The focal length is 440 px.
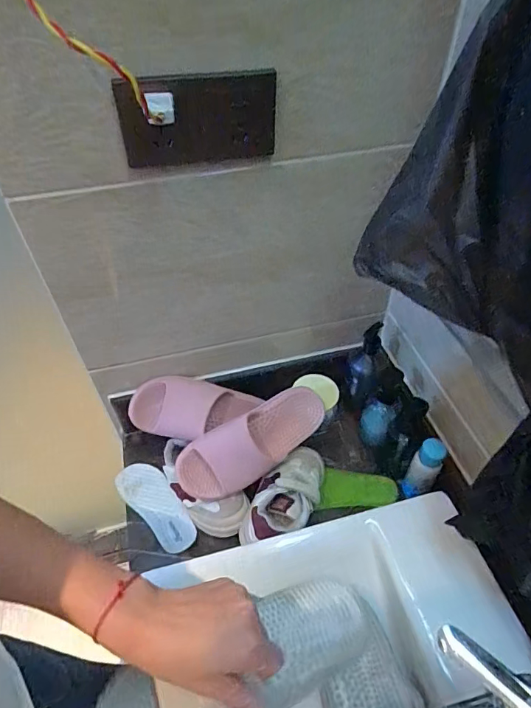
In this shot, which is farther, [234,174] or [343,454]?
[343,454]

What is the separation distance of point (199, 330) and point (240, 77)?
35.6 centimetres

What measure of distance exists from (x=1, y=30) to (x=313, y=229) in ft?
1.21

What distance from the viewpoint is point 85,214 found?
1.590ft

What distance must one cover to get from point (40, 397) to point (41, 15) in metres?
0.50

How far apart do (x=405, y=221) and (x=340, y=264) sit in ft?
0.67

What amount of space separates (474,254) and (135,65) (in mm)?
365

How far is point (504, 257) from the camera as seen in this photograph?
16.68 inches

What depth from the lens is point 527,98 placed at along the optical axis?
0.36m

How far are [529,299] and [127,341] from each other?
51.4 cm

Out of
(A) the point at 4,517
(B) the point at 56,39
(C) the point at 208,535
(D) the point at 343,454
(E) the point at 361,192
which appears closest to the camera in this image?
(B) the point at 56,39

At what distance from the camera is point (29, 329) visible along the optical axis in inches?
23.54

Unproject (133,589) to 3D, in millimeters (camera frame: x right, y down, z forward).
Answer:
(-102, 182, 341)

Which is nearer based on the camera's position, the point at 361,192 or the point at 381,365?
the point at 361,192

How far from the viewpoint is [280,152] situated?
48.0 centimetres

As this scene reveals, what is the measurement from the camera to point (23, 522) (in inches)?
14.13

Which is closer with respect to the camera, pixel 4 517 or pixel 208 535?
pixel 4 517

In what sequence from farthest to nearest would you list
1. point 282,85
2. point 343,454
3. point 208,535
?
point 343,454 > point 208,535 > point 282,85

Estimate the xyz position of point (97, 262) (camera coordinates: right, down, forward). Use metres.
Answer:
(-0.204, -0.111, 0.536)

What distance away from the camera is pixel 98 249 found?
521 mm

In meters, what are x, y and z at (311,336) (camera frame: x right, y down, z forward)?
(0.077, -0.029, 0.739)

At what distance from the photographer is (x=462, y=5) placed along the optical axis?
0.43m

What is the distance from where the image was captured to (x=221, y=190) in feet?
1.65
